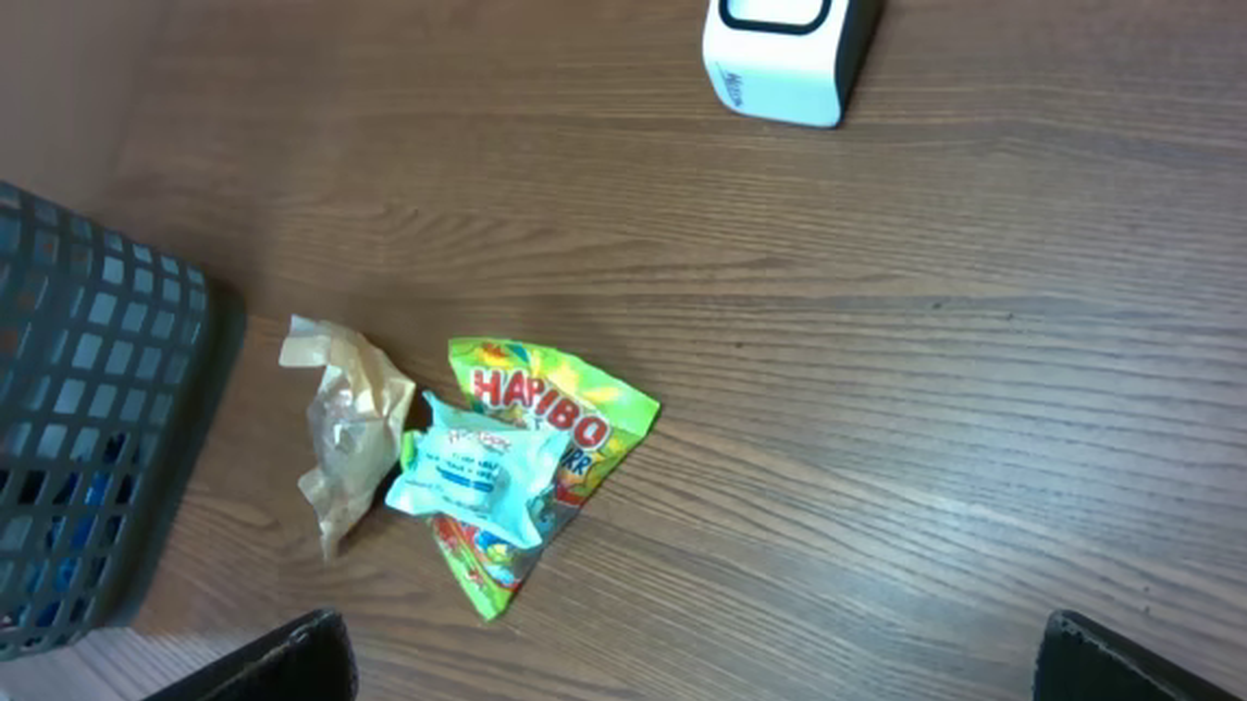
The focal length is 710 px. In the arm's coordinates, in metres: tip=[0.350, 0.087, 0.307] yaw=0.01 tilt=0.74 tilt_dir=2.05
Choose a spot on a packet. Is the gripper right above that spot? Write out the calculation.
Packet: at (475, 464)
Spot straight below the gripper: (916, 568)
Offset right in the picture ≈ -0.238 m
Offset up in the picture ≈ 0.057 m
Picture right, in the arm's axes = (cos(yaw), sin(yaw)) = (cos(0.01), sin(0.01)) = (1.000, 0.010)
Picture up, in the arm's axes = (-sin(yaw), cos(yaw)) = (-0.010, 1.000)
Move = offset right × picture right + offset up × picture up = -0.238 × (1.000, 0.010) + 0.057 × (-0.010, 1.000) = (-0.239, 0.055) m
New position = tip + move = (0.350, 0.087) + (-0.239, 0.055) = (0.111, 0.142) m
Distance to move = √((-0.239)² + 0.055²) = 0.245 m
Lined up (within 0.02 m)? 0.245 ≥ 0.02, so no
